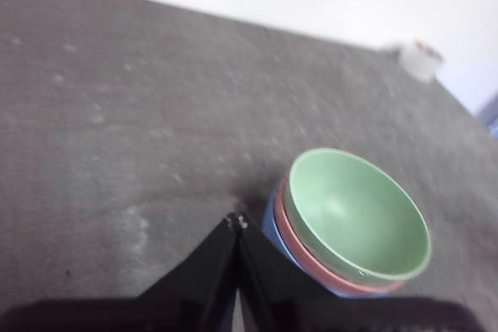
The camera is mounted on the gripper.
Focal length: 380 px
- whats the distance gripper tips -> the green bowl located at <351, 215>
Give it in centimeters.
= 34.9
- How far to the left or right of where the gripper is pointing is the red bowl located at <342, 286>? Give it in centimeters.
= right 9.0
- Along the approach axis only, how far from the fingertips to the red bowl located at <342, 286>? Give it in centimeters.
= 14.8
- Find how much the red bowl located at <342, 286> is above or below the end effector axis, per the wrist camera. Give it in centimeters.
= down 15.2
